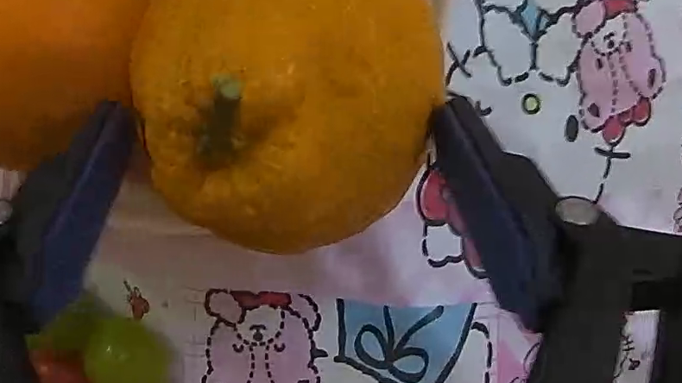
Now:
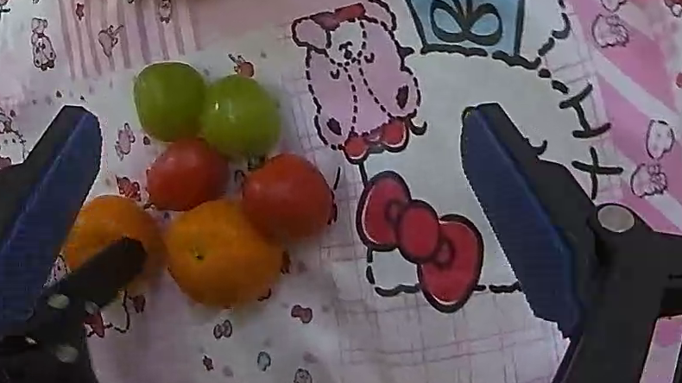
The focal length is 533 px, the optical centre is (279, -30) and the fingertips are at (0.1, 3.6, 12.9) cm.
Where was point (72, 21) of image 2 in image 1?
out of view
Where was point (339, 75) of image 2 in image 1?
[242, 351]
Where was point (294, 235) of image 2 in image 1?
out of view
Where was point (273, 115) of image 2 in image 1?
[163, 373]
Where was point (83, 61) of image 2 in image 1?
out of view
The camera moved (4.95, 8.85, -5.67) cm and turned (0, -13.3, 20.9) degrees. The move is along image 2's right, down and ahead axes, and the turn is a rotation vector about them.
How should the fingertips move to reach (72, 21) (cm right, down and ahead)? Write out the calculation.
In image 1: out of view, so can't triangulate
Depth by eye ≈ 26.2 cm
Right of the camera ≈ -10.8 cm
Down from the camera ≈ 2.6 cm
Offset = (right, down, depth) - fingertips = (-10.8, 2.6, 26.2) - (0.1, 3.6, 12.9) = (-10.9, -1.0, 13.3) cm
Would closing now pinch that exact spot? no
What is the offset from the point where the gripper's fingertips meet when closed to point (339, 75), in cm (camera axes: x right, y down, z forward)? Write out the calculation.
In image 1: (242, 351)
Lens distortion: too large to triangulate
Depth by eye ≈ 20.9 cm
Right of the camera = (x - centre x) * depth / focal length = (339 - 279) * 20.9 / 533 = 2.4 cm
Down from the camera = (y - centre y) * depth / focal length = (75 - (-30)) * 20.9 / 533 = 4.1 cm
Offset = (right, down, depth) - fingertips = (2.4, 4.1, 20.9) - (0.1, 3.6, 12.9) = (2.3, 0.5, 8.0) cm
Would closing now pinch that exact spot? no
